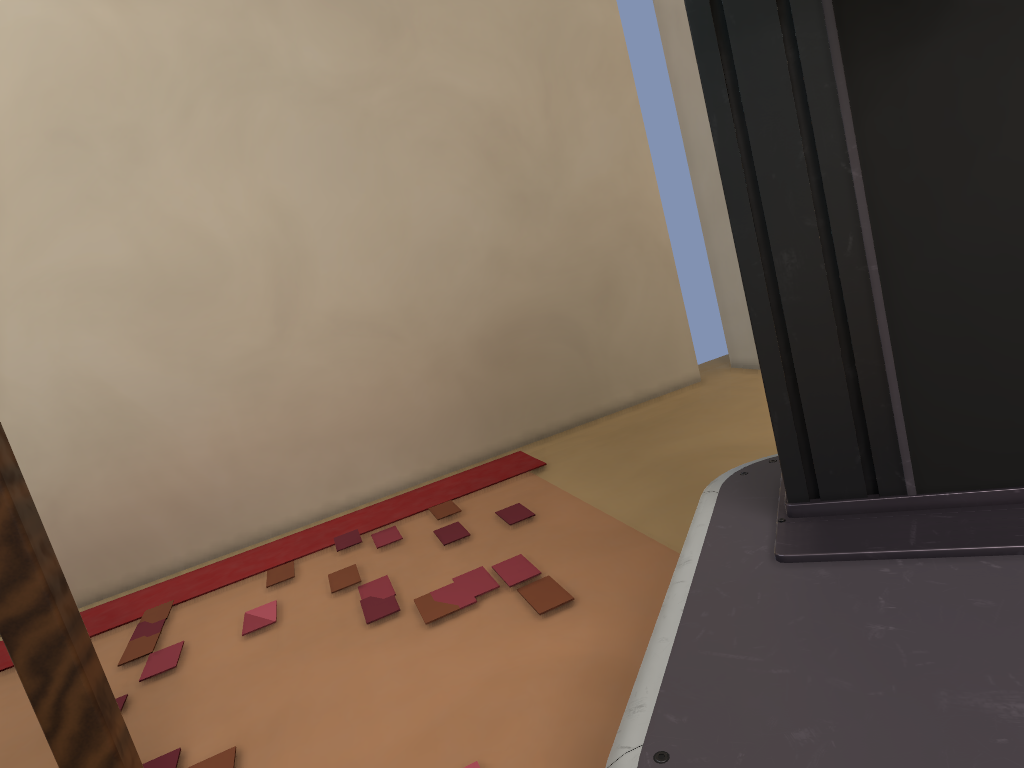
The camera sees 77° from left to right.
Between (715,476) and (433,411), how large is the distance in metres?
0.84

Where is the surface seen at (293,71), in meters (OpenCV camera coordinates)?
(-0.569, -0.813, 1.679)

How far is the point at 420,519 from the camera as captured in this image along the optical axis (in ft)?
5.10

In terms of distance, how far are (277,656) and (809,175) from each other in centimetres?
105.3

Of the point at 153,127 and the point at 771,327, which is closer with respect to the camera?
the point at 771,327

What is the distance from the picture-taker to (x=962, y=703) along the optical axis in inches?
12.56

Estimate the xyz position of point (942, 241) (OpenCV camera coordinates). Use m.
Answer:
(0.296, -0.098, 0.444)

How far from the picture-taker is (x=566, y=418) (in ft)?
6.60

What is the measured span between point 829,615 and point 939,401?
18.3cm

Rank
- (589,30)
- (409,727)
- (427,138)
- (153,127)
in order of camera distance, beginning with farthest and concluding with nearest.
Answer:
(589,30) → (427,138) → (153,127) → (409,727)

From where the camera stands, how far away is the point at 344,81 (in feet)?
5.65

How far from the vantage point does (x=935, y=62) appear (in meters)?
0.42

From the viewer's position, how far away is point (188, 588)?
1499 mm

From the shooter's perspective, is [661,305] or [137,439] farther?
[661,305]

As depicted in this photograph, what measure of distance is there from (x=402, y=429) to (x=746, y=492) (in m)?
1.33

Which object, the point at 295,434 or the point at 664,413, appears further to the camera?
the point at 664,413

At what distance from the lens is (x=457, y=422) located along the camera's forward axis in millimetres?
1894

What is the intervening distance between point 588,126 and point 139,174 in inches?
48.78

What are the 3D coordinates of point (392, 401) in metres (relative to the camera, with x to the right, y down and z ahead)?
(-0.338, 0.049, 1.825)

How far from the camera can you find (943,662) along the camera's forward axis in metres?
0.35

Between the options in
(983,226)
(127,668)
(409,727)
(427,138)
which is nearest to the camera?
(983,226)

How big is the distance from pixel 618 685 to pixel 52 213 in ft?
5.31

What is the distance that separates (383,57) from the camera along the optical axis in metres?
1.75
